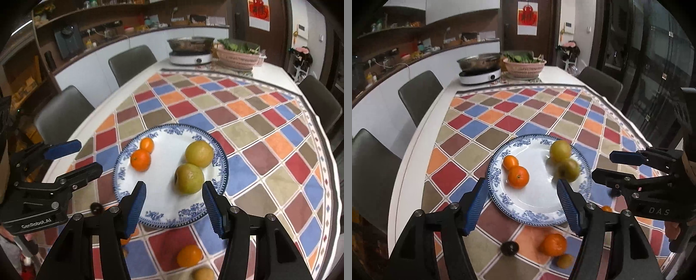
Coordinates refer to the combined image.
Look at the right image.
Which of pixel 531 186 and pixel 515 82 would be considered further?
pixel 515 82

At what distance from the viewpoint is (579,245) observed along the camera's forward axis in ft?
0.545

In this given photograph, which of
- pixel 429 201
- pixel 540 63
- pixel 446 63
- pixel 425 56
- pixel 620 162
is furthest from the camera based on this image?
pixel 446 63

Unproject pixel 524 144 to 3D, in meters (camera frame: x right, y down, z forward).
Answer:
(0.006, -0.006, 0.318)

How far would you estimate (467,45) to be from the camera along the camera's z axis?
1.242m

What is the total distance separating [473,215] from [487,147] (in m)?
0.250

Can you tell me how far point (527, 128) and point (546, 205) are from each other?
21.8cm

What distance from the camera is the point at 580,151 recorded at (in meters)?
0.316

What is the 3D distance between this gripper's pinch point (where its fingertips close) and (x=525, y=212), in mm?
108

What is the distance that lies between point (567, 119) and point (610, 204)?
292 mm

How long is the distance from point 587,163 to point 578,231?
0.781 feet

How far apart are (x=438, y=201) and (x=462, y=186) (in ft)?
0.210

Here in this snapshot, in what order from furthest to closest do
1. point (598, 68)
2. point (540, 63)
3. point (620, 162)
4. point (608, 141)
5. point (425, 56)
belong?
point (598, 68), point (425, 56), point (540, 63), point (608, 141), point (620, 162)

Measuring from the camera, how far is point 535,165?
28.3cm

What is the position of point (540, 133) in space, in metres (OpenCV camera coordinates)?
(0.049, -0.035, 0.358)

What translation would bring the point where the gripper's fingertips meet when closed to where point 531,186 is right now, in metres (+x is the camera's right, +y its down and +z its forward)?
(0.017, 0.043, 0.117)

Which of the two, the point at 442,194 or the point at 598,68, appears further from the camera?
the point at 598,68

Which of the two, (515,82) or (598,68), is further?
(598,68)

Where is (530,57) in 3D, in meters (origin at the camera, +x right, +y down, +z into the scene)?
(0.050, -0.559, 0.693)

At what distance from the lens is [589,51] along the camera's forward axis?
1349 mm

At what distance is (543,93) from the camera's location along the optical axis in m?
0.553

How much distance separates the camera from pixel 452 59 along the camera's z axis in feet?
4.309

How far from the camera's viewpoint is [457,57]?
4.335ft

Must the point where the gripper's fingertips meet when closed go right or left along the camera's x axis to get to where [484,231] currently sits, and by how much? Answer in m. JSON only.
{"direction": "left", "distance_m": 0.065}

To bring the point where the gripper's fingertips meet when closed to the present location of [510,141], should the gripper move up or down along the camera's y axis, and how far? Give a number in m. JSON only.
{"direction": "up", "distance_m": 0.045}

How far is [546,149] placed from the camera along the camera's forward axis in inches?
12.29

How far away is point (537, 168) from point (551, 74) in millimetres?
759
